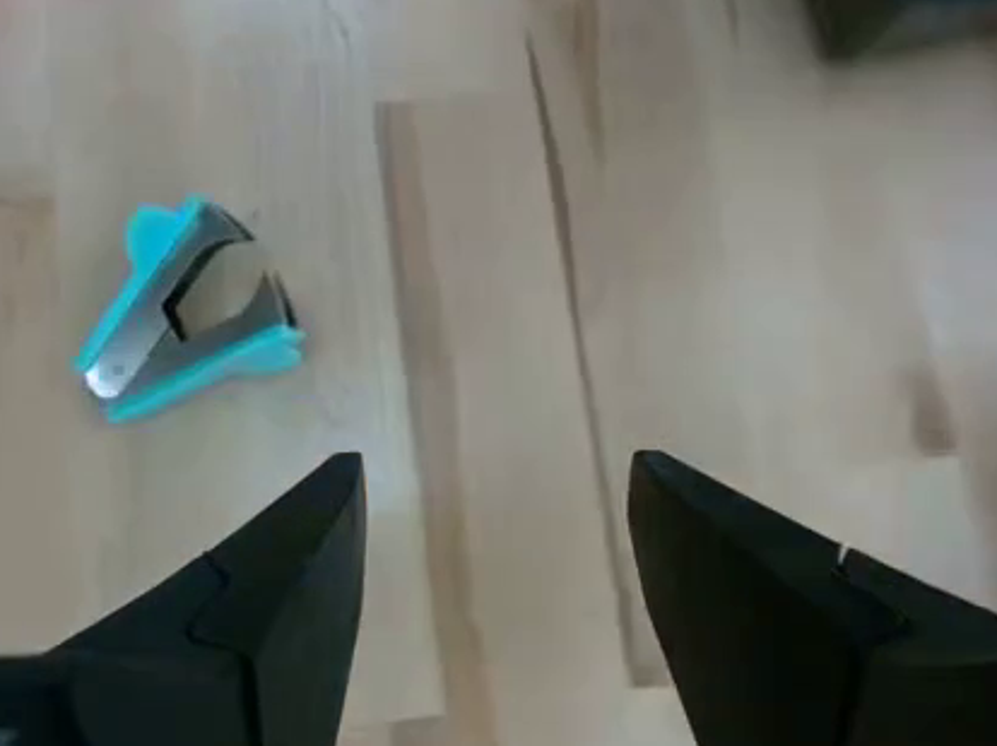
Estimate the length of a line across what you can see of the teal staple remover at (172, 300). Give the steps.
Physical size ≈ 4.4 cm
Endpoints: (142, 207), (201, 388)
Size in the image = √((201 − 142)² + (388 − 207)²) = 190 px
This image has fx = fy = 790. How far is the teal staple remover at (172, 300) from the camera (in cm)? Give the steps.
Distance from the camera = focal length × physical size / size in the image = 790 × 4.4 / 190 = 18.3 cm
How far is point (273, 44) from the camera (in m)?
0.214
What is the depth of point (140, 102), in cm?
21.3
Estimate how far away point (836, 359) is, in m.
0.194
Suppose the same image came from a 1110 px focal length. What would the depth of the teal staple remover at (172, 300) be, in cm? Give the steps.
Distance from the camera = focal length × physical size / size in the image = 1110 × 4.4 / 190 = 25.7 cm
